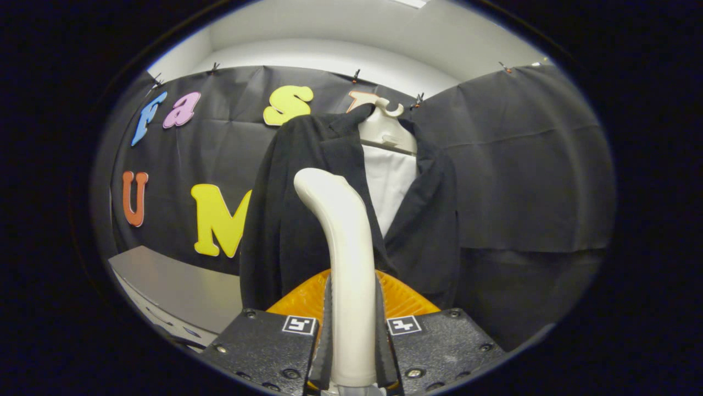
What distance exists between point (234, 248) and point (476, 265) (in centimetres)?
82.0

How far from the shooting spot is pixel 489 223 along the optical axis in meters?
0.400

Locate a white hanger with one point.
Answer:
[385, 132]

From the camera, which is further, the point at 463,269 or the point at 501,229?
the point at 463,269

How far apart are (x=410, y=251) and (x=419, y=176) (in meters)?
0.154

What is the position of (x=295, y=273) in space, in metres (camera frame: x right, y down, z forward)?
(-0.092, 0.126, 0.235)

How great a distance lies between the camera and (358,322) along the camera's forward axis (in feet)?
0.255

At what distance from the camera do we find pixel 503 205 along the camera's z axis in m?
0.369

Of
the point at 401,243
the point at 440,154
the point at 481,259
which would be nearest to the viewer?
the point at 401,243

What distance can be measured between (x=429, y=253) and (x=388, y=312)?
25.1 centimetres

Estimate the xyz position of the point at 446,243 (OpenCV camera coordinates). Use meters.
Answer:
(0.180, 0.100, 0.310)

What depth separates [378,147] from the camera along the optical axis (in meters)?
0.311

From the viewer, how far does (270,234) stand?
23.8cm

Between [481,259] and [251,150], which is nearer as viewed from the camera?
[481,259]

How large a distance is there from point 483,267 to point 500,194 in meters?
0.252

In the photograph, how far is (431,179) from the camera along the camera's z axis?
0.310 m

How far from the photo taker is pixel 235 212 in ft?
1.695

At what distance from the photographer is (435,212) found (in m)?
0.312
